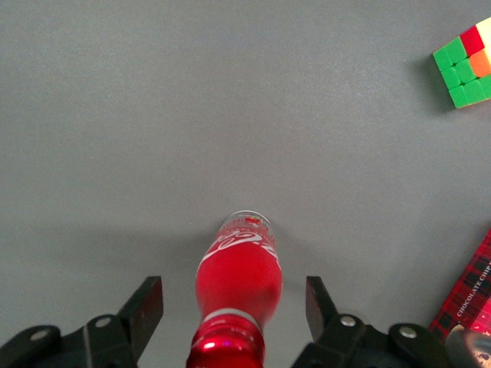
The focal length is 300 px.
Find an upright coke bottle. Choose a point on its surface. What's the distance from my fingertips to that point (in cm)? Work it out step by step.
Where the fingertips would meet: at (230, 285), depth ≈ 15.5 cm
Upright coke bottle: at (239, 284), depth ≈ 14.6 cm
Forward = object depth − fingertip depth = 14.6 − 15.5 = -0.9 cm
Right of the fingertips ≈ 0.5 cm
Down from the fingertips ≈ -0.4 cm
Distance = √(forward² + right² + down²) = √((-0.9)² + 0.5² + (-0.4)²) = 1.1 cm
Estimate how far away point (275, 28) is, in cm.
27.2
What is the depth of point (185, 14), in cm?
27.3
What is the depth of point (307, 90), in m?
0.275
